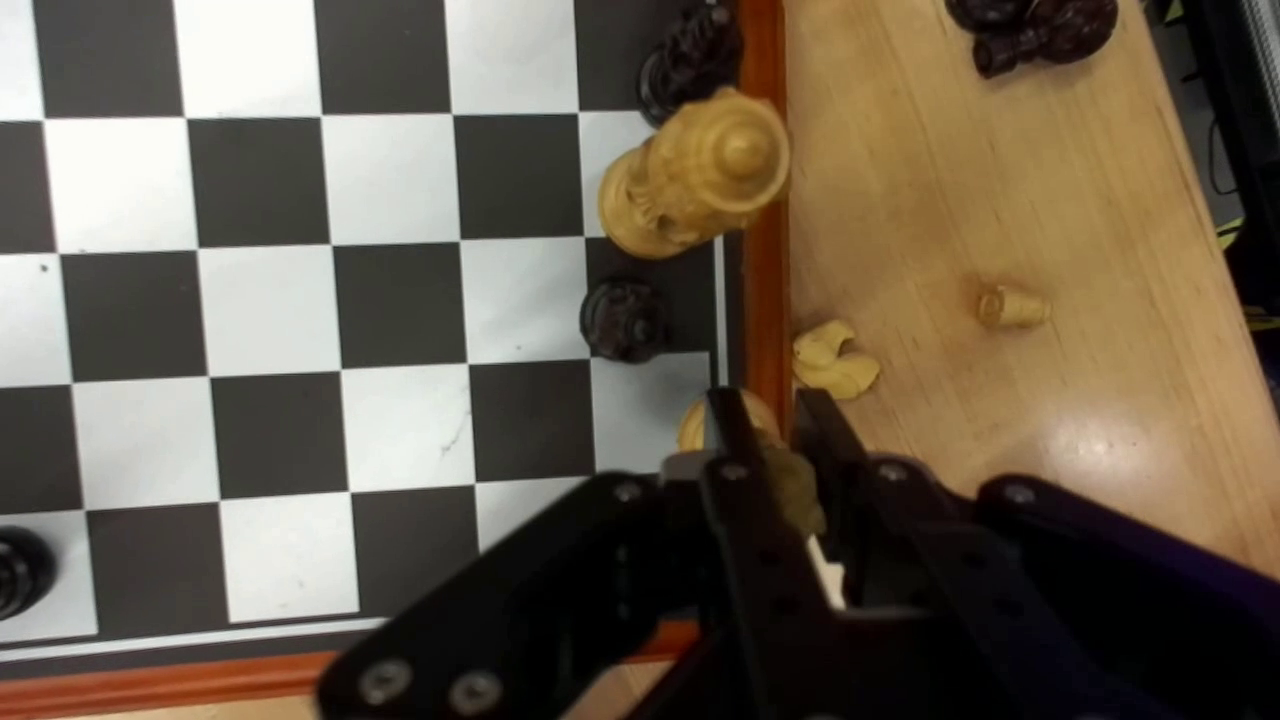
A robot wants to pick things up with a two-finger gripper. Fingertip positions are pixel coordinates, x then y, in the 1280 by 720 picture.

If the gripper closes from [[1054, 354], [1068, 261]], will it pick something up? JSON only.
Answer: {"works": false, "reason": "misses"}

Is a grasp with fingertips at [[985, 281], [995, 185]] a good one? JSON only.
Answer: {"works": false, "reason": "finger_hits_object"}

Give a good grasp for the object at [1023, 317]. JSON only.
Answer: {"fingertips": [[1004, 354], [1009, 260]]}

